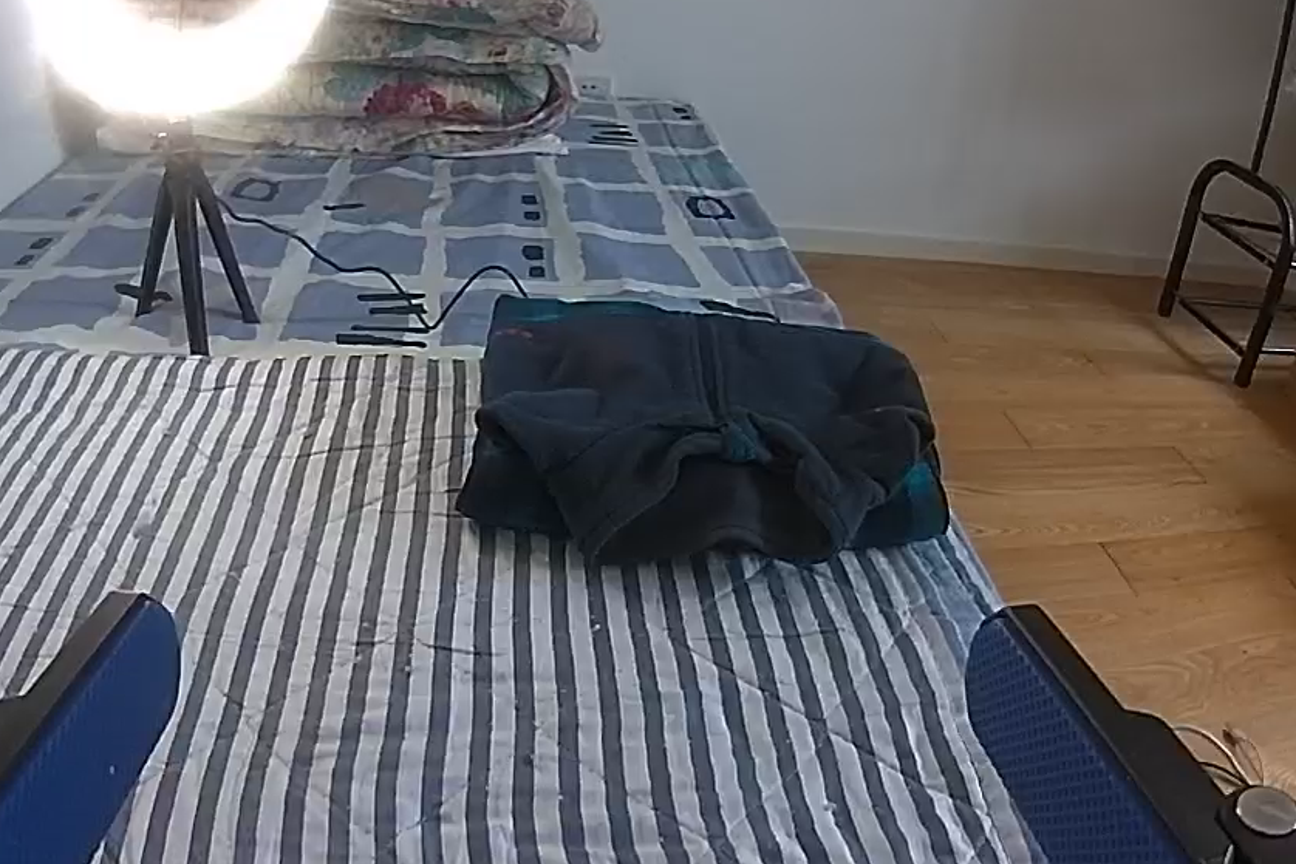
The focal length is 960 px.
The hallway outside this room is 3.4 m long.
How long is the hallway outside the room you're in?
3.4 m
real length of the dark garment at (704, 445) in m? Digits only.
0.305
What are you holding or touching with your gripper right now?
Nothing, the gripper is empty
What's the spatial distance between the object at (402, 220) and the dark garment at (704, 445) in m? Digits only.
0.625
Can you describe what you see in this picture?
A folded dark garment lies on a bed with striped and checked covers, with a bright lamp on a tripod and a stack of floral bedding behind it, and a wooden floor to the right.
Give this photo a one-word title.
Bedroom
